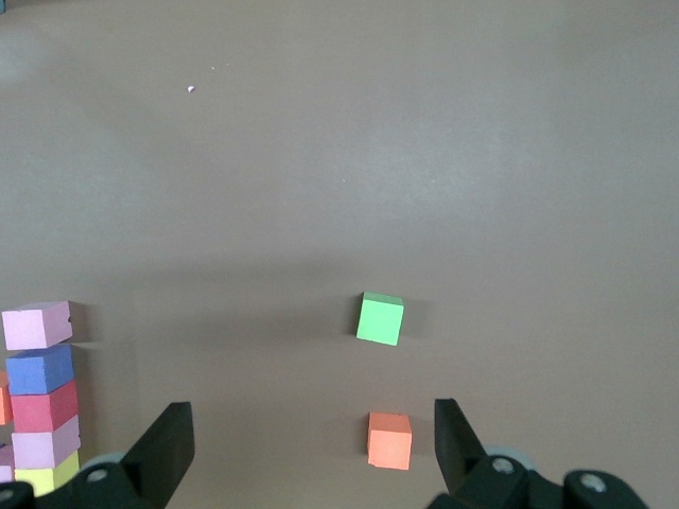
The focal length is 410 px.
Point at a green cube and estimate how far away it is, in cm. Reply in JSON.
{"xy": [380, 319], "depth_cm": 59.9}
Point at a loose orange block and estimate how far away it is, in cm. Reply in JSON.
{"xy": [389, 439], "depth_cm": 62.0}
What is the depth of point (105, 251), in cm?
65.2
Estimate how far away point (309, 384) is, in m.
0.669
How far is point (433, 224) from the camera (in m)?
0.635
